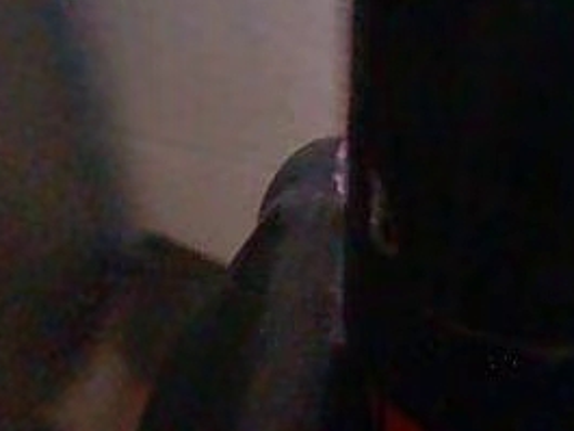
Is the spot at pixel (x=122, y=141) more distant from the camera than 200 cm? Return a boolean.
false

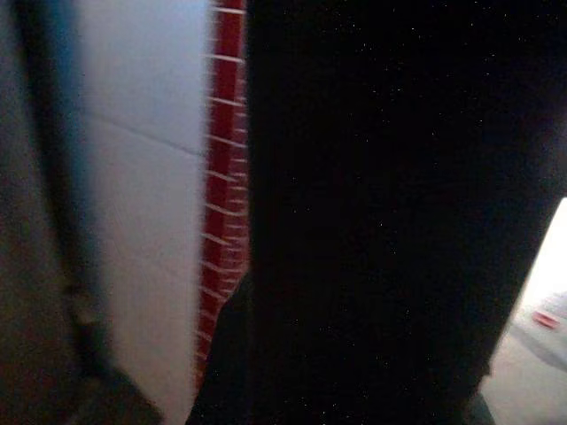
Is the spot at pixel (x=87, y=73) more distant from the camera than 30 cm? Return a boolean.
true

